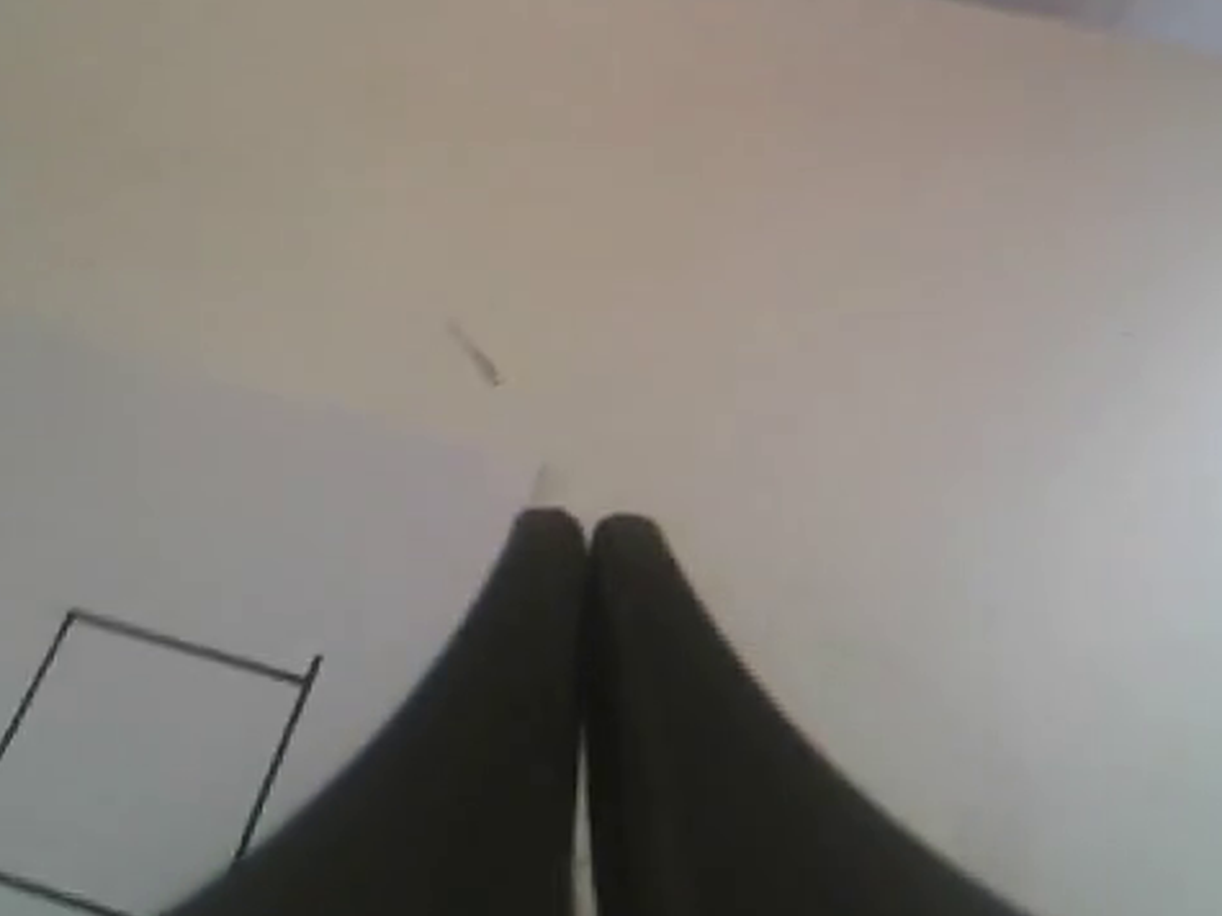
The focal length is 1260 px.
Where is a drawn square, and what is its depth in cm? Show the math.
Pixel: (127, 773)
Endpoints: (17, 712), (261, 815)
Apparent size = sqrt((261 - 17)^2 + (815 - 712)^2) = 265 px
Actual size: about 8.7 cm
Depth = focal length * actual size / apparent size = 1260 * 8.7 / 265 = 41.4 cm
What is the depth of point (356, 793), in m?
0.070
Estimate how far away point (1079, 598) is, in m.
0.468
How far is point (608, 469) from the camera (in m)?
0.484
